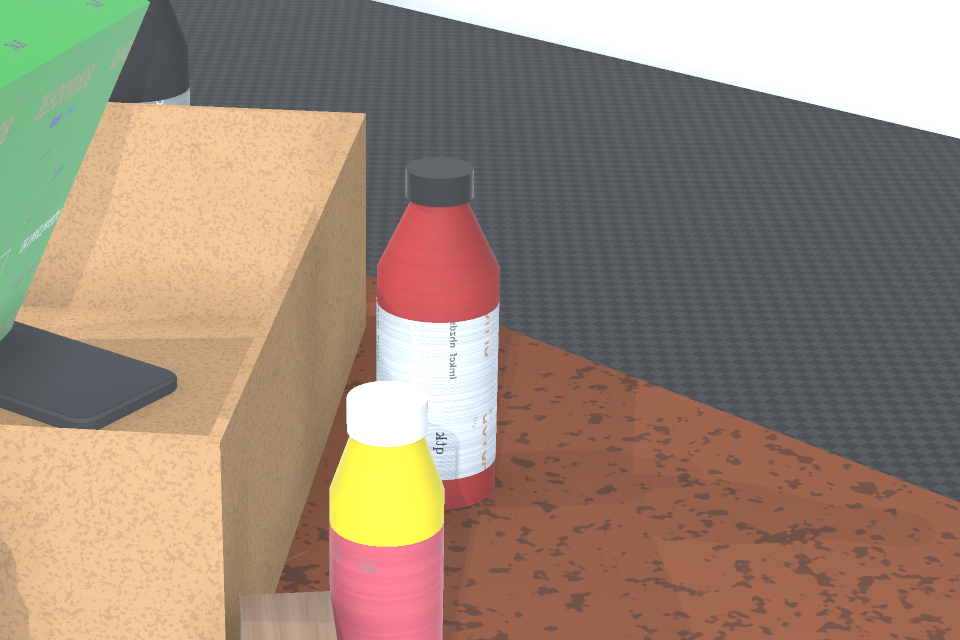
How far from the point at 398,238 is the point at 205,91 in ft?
11.723

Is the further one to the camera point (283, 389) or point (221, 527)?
point (283, 389)

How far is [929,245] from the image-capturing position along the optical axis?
3.738m

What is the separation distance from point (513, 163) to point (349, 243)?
2.993 meters

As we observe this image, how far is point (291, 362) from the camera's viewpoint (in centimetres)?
94.8

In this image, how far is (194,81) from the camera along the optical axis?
455.0 cm

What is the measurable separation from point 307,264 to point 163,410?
0.154 m

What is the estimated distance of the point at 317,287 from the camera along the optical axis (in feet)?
3.328

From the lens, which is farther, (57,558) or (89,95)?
(89,95)

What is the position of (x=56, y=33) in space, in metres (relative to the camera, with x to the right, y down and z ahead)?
(-0.182, -0.123, 0.952)

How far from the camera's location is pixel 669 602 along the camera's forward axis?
0.933m

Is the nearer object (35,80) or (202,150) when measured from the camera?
(35,80)

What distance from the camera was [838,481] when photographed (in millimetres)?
1041

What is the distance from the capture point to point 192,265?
3.923 ft

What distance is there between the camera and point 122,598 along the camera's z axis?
0.819 m

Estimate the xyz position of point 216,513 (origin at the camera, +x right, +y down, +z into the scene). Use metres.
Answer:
(-0.095, 0.070, 0.802)
